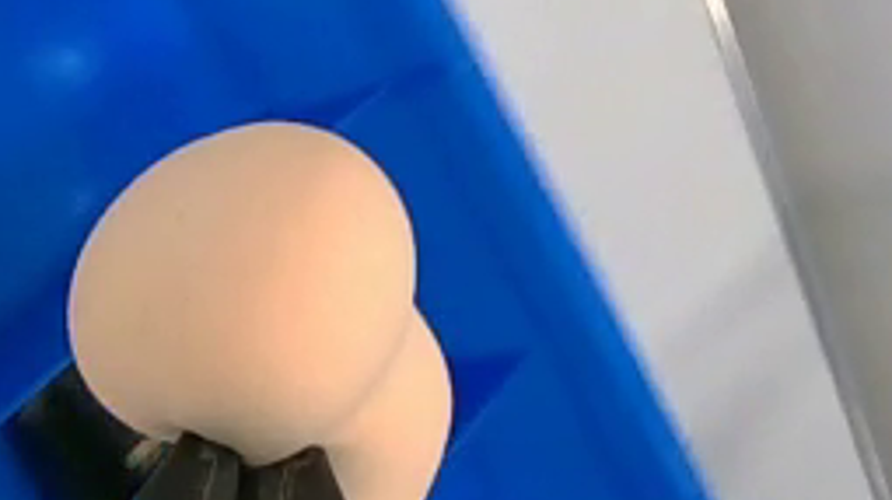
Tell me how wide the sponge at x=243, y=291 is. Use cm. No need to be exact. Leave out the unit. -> 4
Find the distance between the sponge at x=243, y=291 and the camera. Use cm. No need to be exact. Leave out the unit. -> 13
